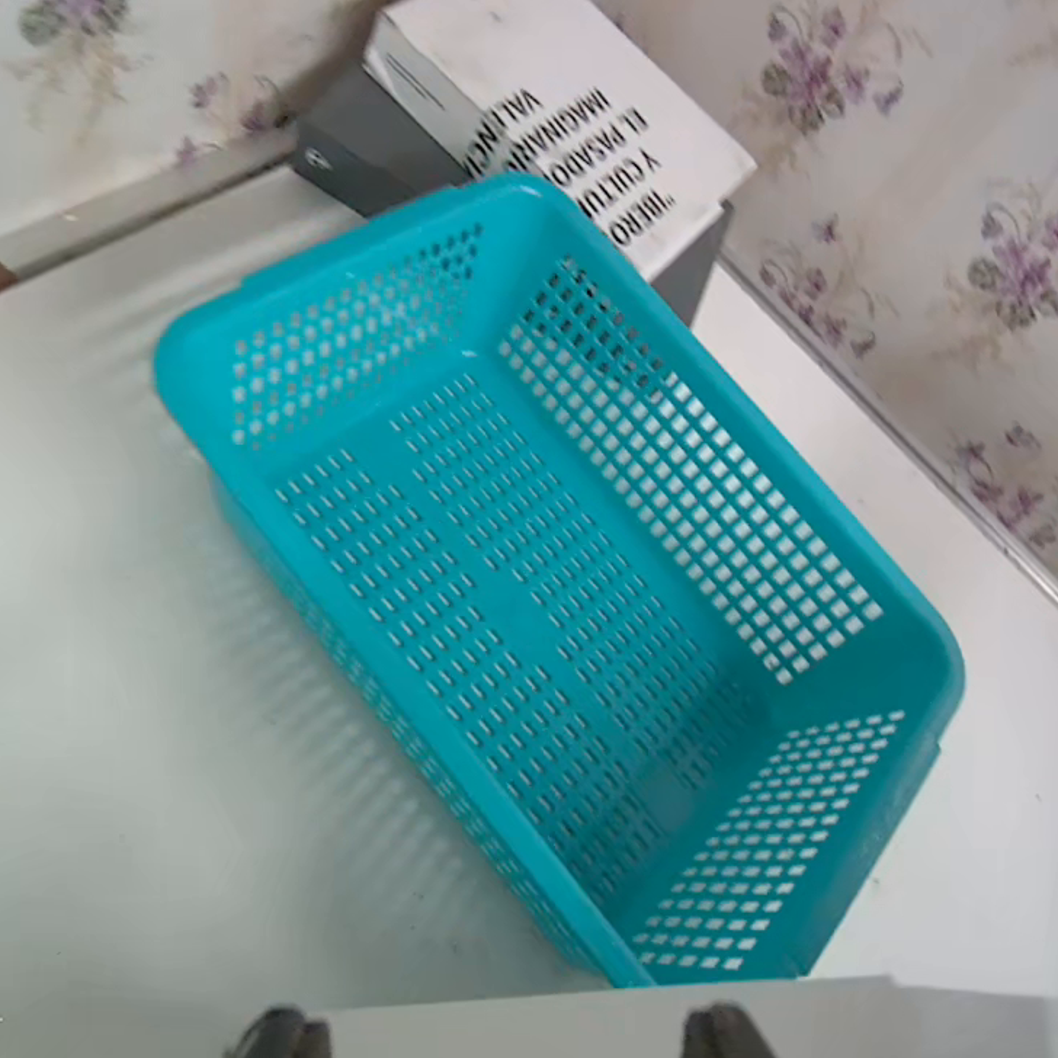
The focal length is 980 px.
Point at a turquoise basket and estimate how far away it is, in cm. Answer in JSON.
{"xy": [554, 576], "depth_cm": 55.0}
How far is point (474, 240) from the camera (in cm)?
53.7
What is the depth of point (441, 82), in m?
0.602
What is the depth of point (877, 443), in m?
0.721
